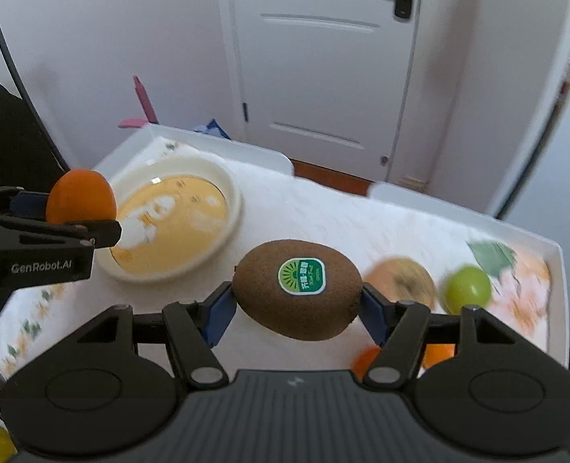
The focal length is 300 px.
- Which is at a greater distance from the camera, pixel (263,436) or the big russet apple at (402,277)?
A: the big russet apple at (402,277)
B: pixel (263,436)
- A
- What's the difference between how far the white table at (331,219) is and how far the brown kiwi at (297,289) is from the camera?
A: 5 cm
B: 3 cm
C: 24 cm
D: 11 cm
- C
- Between pixel (246,302) and pixel (123,284), what's closest to the camera?
A: pixel (246,302)
B: pixel (123,284)
- A
- How far back from the lens is pixel (234,413)?
A: 1 cm
B: 3 cm
C: 5 cm
- C
